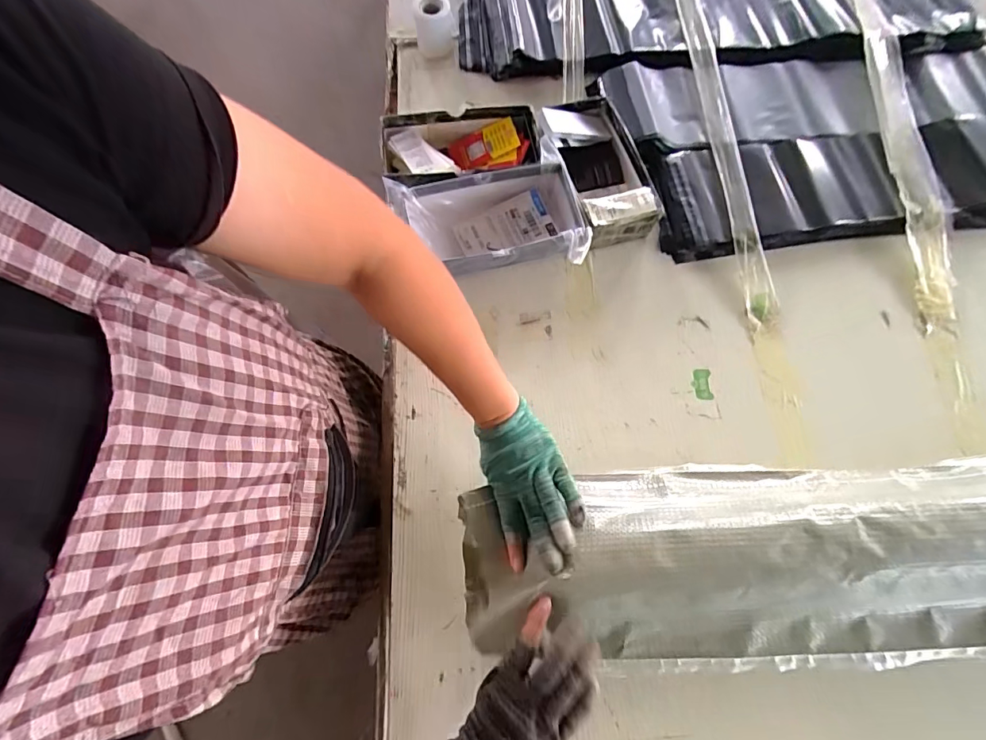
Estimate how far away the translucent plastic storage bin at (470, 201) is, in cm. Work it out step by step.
Endpoints: (396, 212), (576, 197)
True size ≈ 24.8 cm
Size in the image = √((576 - 396)² + (212 - 197)²) = 181 px
Focal length ≈ 450 px
Depth = focal length × true size / size in the image = 450 × 24.8 / 181 = 61.7 cm
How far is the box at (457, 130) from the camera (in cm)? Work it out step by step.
Endpoints: (381, 148), (537, 136)
True size ≈ 22.5 cm
Size in the image = √((537 - 381)² + (148 - 136)²) = 156 px
Depth = focal length × true size / size in the image = 450 × 22.5 / 156 = 64.9 cm
